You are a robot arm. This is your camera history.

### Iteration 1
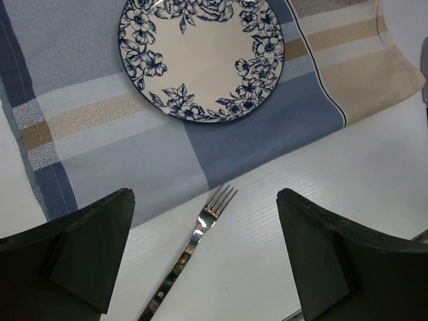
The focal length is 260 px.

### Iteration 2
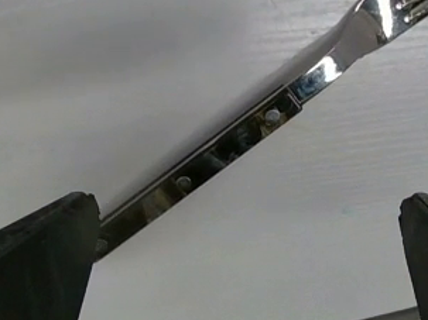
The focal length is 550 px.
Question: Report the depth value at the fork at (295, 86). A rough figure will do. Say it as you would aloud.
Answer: Twenty-two centimetres.

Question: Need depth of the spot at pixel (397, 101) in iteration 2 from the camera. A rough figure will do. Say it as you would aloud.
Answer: Twenty-four centimetres.

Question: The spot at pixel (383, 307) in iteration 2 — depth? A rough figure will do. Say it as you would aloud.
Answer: Thirty centimetres.

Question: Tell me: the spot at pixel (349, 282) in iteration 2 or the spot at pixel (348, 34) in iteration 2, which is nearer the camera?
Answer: The spot at pixel (348, 34) in iteration 2.

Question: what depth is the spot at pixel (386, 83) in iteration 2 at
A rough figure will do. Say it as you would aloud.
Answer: Twenty-four centimetres.

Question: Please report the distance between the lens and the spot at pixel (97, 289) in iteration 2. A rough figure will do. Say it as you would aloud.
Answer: Twenty-six centimetres.

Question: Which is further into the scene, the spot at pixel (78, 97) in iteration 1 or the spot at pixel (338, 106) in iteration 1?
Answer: The spot at pixel (338, 106) in iteration 1.

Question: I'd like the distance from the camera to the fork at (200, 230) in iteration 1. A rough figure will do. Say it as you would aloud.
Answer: Thirty-three centimetres.

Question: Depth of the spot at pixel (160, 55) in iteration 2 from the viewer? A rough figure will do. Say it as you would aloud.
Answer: Twenty-one centimetres.

